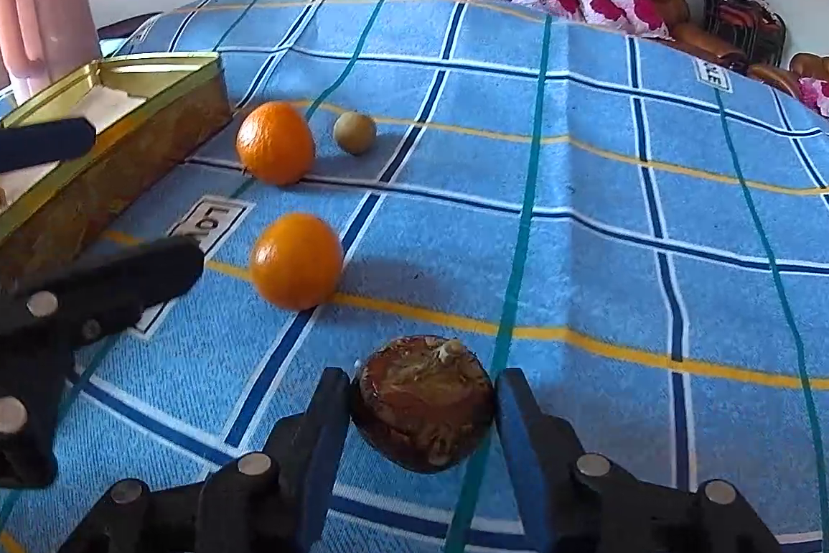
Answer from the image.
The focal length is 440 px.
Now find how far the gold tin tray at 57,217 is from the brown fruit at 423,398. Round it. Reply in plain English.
Measured point to point, the brown fruit at 423,398 and the gold tin tray at 57,217 are 21 cm apart.

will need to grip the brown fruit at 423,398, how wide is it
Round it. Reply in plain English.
The brown fruit at 423,398 measures 4 cm across.

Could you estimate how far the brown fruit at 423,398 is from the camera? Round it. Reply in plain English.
Seen from the camera, the brown fruit at 423,398 lies at a depth of 11 cm.

